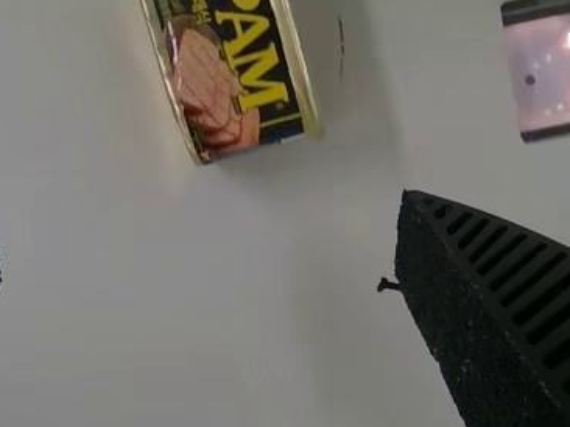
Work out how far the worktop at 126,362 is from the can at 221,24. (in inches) 6.2 inches
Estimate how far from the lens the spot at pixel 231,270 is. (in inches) 10.9 inches
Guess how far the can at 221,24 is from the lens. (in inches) 8.5 inches
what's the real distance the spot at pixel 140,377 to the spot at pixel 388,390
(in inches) 4.5 inches
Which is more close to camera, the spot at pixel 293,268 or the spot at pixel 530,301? the spot at pixel 530,301
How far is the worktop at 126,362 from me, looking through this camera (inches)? 10.9 inches
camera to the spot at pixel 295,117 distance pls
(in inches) 8.7 inches
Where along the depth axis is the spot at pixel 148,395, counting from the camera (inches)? 11.0 inches
